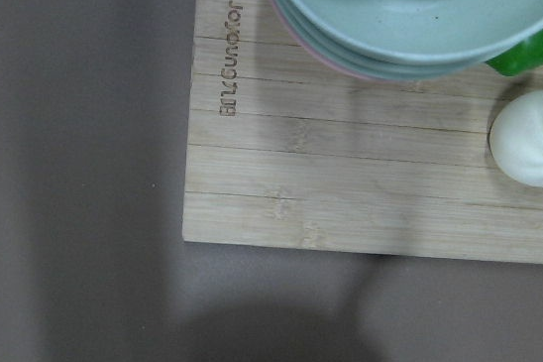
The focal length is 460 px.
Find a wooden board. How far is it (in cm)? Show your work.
Location: (314, 157)
Endpoints: (193, 74), (518, 95)
Size in the image = √((518 - 193)² + (95 - 74)²) = 326 px
Real size ≈ 21.1 cm
Distance from the camera = focal length · real size / size in the image = 460 · 21.1 / 326 = 29.8 cm
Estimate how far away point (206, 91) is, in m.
0.290
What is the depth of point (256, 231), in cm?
30.2
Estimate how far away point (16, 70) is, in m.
0.301
